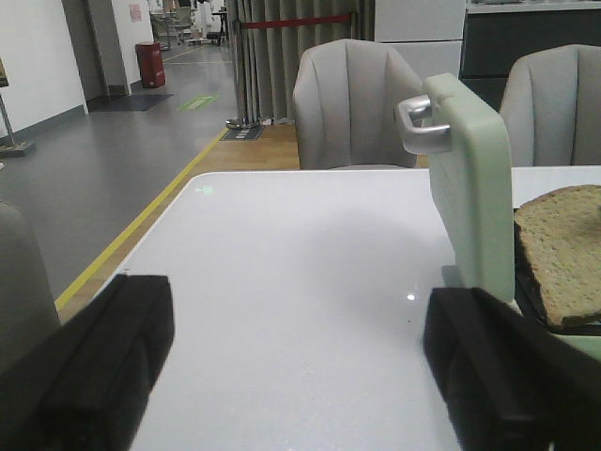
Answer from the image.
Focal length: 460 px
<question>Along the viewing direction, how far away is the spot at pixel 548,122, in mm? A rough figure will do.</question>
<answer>The camera sees the spot at pixel 548,122 at a depth of 1303 mm.</answer>
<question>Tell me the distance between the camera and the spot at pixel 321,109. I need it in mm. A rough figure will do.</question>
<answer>The depth at the spot at pixel 321,109 is 1696 mm.</answer>
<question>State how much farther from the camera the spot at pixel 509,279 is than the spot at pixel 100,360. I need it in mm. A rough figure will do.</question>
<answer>The depth of the spot at pixel 509,279 minus the depth of the spot at pixel 100,360 comes out to 289 mm.</answer>
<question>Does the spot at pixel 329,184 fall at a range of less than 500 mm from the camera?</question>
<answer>no</answer>
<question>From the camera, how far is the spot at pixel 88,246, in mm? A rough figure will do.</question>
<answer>Relative to the camera, the spot at pixel 88,246 sits at a depth of 2300 mm.</answer>
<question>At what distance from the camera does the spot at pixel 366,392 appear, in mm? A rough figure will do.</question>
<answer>Looking through the camera, the spot at pixel 366,392 is about 420 mm away.</answer>
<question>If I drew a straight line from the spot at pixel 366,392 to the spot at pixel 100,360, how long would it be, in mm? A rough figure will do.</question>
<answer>The distance of the spot at pixel 366,392 from the spot at pixel 100,360 is about 382 mm.</answer>
